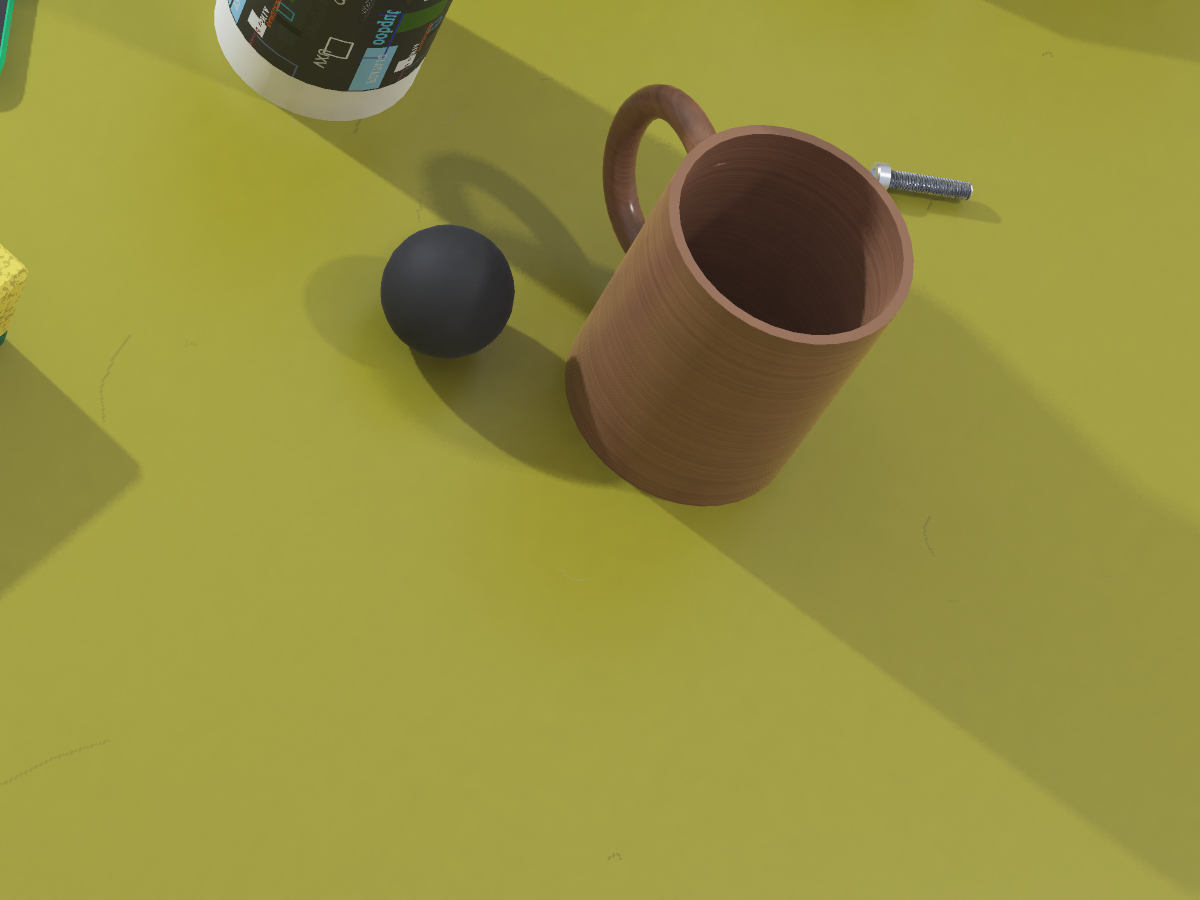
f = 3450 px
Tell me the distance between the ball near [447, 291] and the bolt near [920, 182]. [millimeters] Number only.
190
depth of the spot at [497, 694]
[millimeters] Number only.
945
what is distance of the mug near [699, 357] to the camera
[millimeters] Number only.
944
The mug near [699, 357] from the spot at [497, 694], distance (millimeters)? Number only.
107
